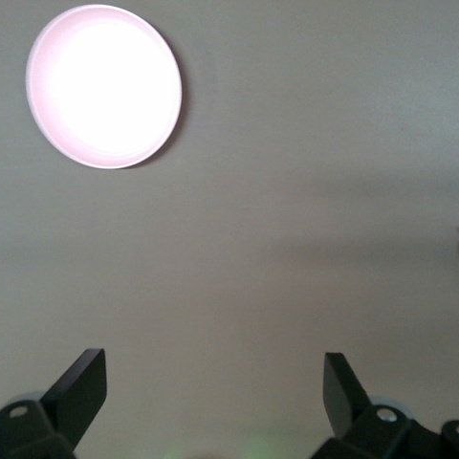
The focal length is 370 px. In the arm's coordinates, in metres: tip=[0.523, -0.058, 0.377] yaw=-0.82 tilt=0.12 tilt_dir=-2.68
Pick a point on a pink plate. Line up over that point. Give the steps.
Pink plate: pixel (103, 78)
Spot straight below the gripper: (240, 224)
Offset right in the image ≈ -0.175 m
Offset up in the image ≈ 0.200 m
Image right, in the arm's axes = (cos(yaw), sin(yaw)) = (cos(-0.82), sin(-0.82)) = (0.682, -0.731)
Image up, in the arm's axes = (-sin(yaw), cos(yaw)) = (0.731, 0.682)
Move = offset right × image right + offset up × image up = -0.175 × (0.682, -0.731) + 0.200 × (0.731, 0.682) = (0.027, 0.264) m
Target = tip + move = (0.523, -0.058) + (0.027, 0.264) = (0.550, 0.206) m
Length of the move = √(0.027² + 0.264²) = 0.265 m
Already lined up (within 0.02 m)? 0.265 ≥ 0.02, so no
